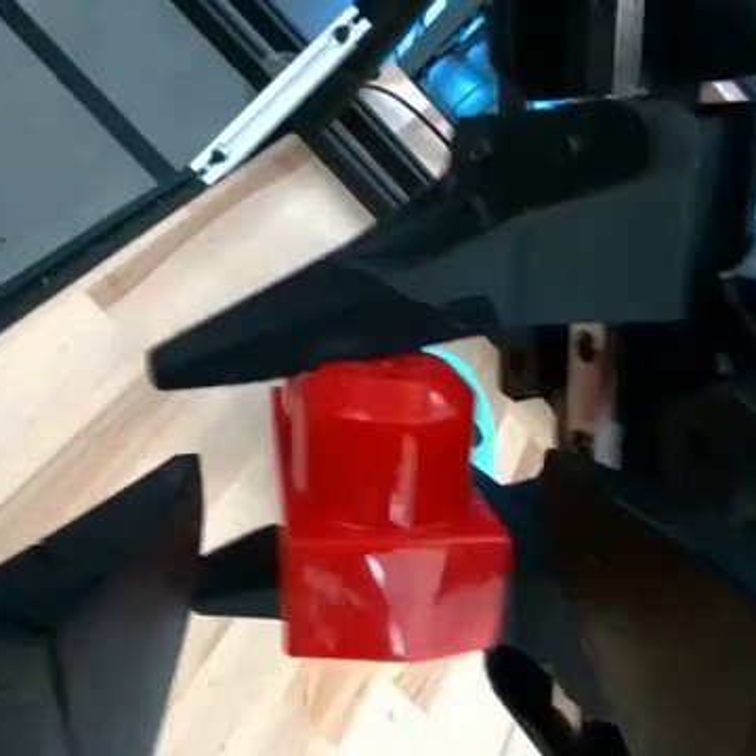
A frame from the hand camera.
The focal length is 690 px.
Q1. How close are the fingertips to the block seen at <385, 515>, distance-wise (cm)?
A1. 1.1

